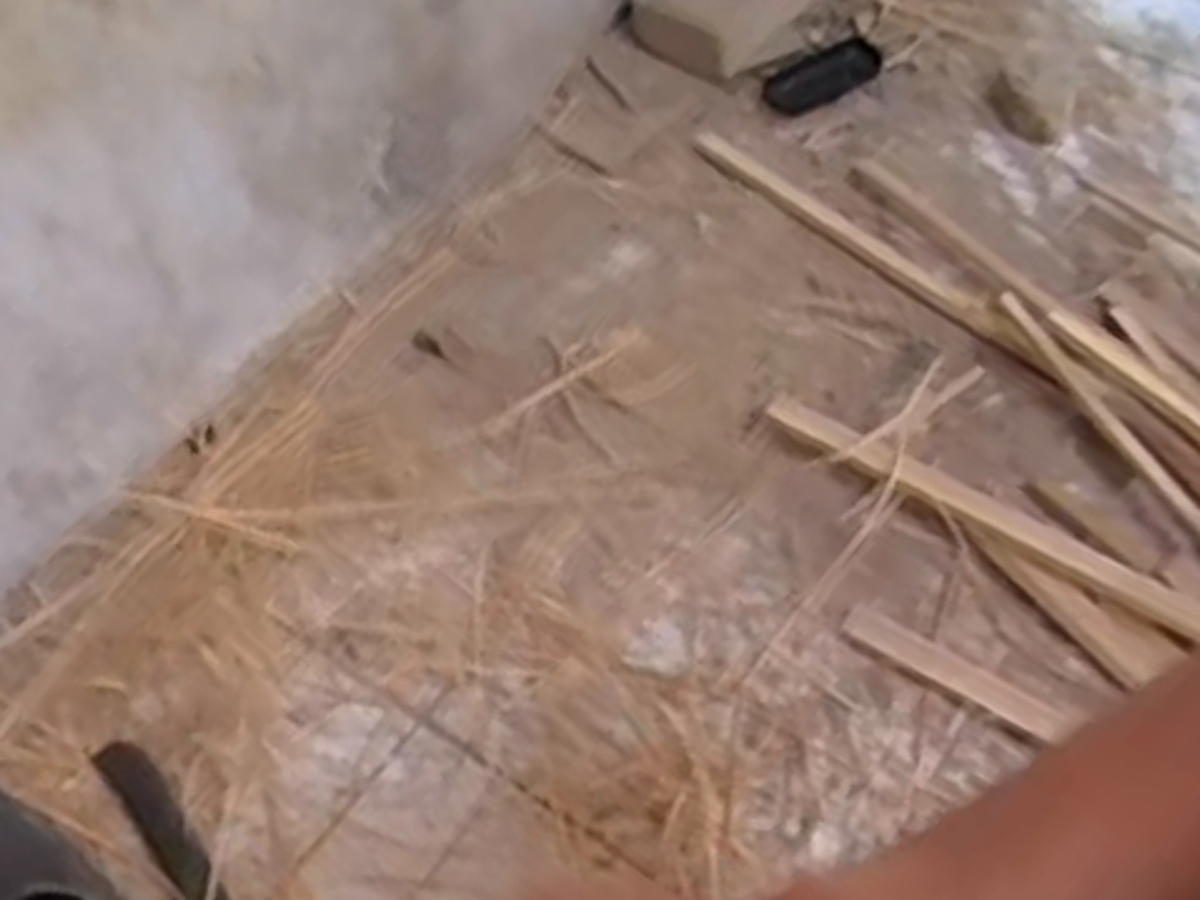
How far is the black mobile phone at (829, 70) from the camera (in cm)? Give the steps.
Edges: (762, 101), (882, 52)
Actual size across the view ~ 12.0 cm
Apparent size = sqrt((882 - 762)**2 + (101 - 52)**2) = 130 px
Focal length ~ 1490 px
Distance = focal length * actual size / apparent size = 1490 * 12.0 / 130 = 137.5 cm
